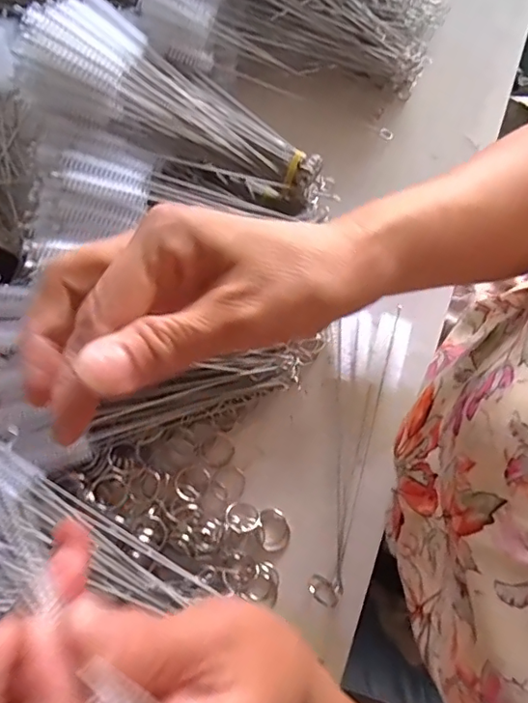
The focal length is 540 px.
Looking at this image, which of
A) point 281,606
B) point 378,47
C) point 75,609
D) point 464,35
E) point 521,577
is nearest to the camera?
point 75,609

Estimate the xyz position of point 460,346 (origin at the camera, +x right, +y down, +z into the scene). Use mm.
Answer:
(133, -4, 358)

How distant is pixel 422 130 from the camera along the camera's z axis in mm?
444

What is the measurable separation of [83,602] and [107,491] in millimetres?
255

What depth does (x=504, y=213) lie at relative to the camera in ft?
0.848

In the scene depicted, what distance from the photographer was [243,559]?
38.2cm

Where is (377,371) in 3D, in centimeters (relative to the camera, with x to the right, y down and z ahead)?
(8.4, 1.5, 39.4)

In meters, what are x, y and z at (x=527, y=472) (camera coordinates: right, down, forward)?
(0.110, 0.050, 0.220)

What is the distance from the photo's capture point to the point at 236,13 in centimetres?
41.0

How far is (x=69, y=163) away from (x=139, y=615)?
11.04 inches

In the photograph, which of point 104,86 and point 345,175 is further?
point 345,175

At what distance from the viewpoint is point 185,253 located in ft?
0.610

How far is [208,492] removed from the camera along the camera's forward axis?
1.295 ft

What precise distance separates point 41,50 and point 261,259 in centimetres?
23.4

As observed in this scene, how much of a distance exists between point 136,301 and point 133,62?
25.1 cm

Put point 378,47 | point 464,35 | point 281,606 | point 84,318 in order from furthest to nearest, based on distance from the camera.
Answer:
point 464,35 → point 378,47 → point 281,606 → point 84,318

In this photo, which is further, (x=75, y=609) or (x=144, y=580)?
(x=144, y=580)

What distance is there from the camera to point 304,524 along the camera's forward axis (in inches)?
15.33

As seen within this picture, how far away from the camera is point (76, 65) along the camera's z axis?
32.8 cm

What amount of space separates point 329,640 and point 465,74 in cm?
46.2

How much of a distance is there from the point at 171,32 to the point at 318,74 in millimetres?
116

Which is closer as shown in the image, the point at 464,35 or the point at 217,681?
the point at 217,681

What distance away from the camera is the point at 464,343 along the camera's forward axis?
0.359 meters
